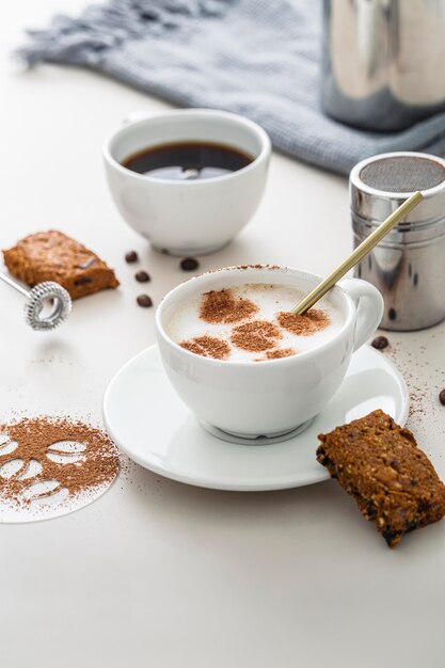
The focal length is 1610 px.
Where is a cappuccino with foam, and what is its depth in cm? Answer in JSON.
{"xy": [253, 323], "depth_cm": 82.8}
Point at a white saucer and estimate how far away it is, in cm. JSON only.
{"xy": [219, 459], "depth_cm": 80.8}
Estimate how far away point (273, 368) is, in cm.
78.0
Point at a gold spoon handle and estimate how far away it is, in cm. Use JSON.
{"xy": [359, 253], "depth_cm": 83.1}
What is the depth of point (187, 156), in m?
1.04
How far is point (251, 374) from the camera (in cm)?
78.1
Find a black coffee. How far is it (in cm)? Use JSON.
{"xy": [187, 161], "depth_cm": 104.1}
